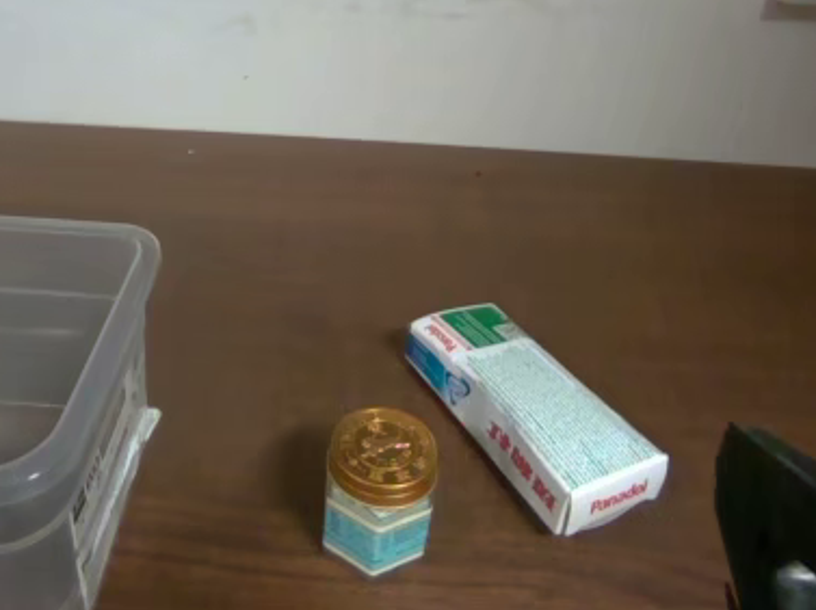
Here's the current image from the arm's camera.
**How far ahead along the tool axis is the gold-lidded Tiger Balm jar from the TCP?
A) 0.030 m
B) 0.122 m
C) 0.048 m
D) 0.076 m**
B

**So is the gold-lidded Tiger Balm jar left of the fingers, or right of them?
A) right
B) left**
A

